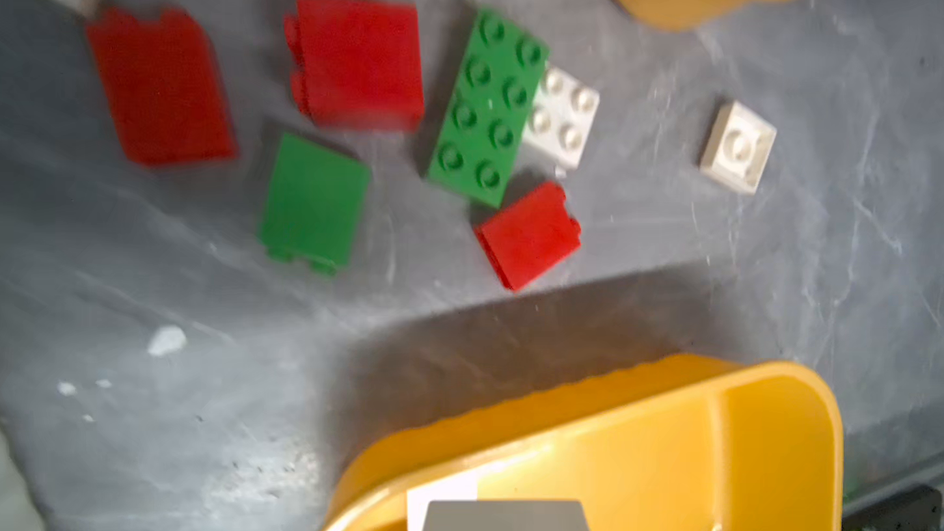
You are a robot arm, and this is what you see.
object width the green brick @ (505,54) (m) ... 0.031
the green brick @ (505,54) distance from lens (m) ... 0.173
